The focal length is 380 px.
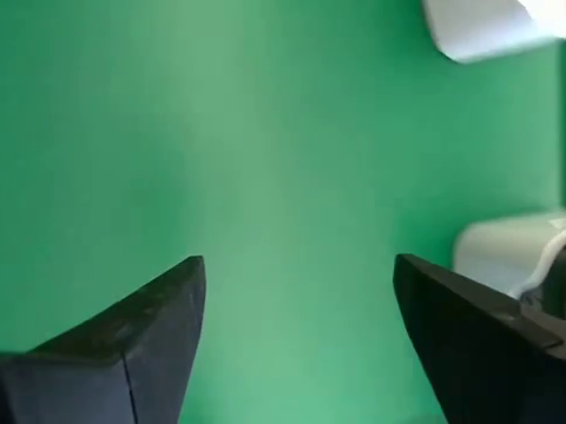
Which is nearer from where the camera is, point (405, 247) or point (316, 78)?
point (316, 78)

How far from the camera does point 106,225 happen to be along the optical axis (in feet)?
0.76

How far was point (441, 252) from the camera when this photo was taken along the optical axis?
304 millimetres

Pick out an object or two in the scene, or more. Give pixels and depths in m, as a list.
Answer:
- white tray (509, 249): 0.252 m

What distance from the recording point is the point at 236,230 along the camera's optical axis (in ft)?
0.84

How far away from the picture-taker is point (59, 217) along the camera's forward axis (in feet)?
0.73

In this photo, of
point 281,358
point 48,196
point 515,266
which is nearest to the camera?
point 48,196

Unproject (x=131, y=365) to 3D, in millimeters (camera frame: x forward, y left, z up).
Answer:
(61, 25, -25)

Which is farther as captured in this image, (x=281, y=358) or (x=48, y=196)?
(x=281, y=358)

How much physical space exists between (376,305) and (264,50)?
0.647ft

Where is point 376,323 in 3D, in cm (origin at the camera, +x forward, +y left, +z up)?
(29.2, -6.9, -8.3)

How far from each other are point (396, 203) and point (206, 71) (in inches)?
6.39

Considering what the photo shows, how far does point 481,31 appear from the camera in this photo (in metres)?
0.25

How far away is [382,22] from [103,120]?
200 mm

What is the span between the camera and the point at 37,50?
212 millimetres

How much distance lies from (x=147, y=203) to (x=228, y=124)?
0.235 ft

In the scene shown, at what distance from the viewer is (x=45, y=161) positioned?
0.22m

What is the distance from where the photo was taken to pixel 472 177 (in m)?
0.31
